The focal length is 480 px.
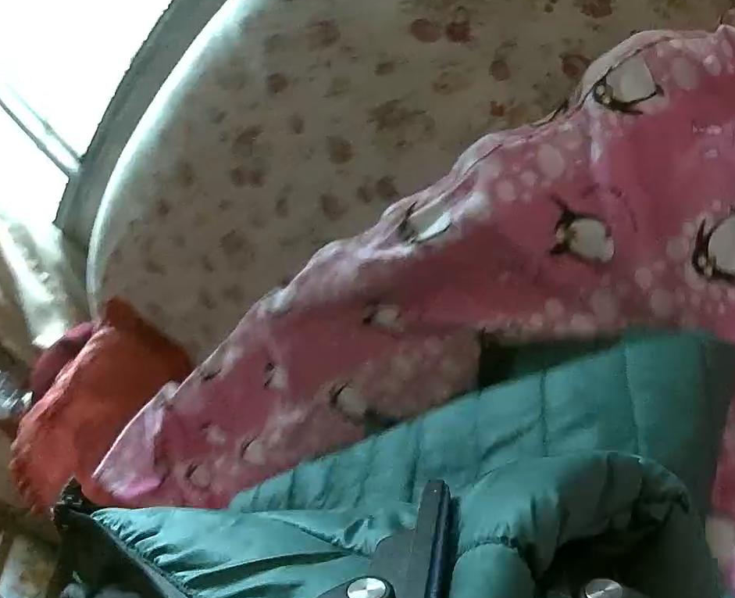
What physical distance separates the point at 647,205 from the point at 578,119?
7.3 cm

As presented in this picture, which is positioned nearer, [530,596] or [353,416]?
[530,596]

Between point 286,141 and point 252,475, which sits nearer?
point 286,141

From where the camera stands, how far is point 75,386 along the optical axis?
26.49 inches

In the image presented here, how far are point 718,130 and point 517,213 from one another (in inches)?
5.73

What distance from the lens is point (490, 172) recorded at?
1.002ft

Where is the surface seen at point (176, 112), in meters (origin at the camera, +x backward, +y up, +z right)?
(-0.507, 0.221, -0.231)

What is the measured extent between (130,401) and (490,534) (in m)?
0.735

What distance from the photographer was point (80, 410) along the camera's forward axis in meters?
0.662

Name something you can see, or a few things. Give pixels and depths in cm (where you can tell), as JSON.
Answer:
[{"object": "orange-red pillow", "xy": [91, 392], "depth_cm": 67.6}, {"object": "cream floral sheet", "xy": [390, 55], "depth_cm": 36.3}, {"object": "jacket", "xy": [545, 423]}]

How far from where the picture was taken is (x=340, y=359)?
16.62 inches

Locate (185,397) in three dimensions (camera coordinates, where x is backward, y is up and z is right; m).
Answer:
(-0.574, -0.115, -0.235)

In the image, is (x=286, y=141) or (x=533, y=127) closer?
(x=533, y=127)

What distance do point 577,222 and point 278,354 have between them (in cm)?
30.2

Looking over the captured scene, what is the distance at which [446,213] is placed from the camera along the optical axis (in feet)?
1.050

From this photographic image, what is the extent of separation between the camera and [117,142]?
941mm

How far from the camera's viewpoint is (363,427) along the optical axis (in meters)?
0.425

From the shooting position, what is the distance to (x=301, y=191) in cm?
43.7
